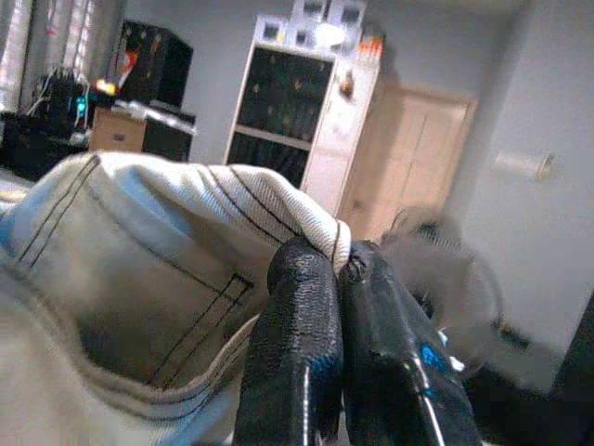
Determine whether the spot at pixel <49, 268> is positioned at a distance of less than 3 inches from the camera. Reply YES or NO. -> NO
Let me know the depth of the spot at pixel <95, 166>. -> about 4.2 inches
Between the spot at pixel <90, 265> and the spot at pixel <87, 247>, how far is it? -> about 0.2 inches
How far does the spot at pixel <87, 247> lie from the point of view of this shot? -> about 4.3 inches
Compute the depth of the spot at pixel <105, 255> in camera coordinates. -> about 4.3 inches
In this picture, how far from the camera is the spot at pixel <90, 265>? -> about 4.3 inches
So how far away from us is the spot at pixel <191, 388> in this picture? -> about 3.7 inches
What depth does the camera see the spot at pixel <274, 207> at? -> about 3.7 inches
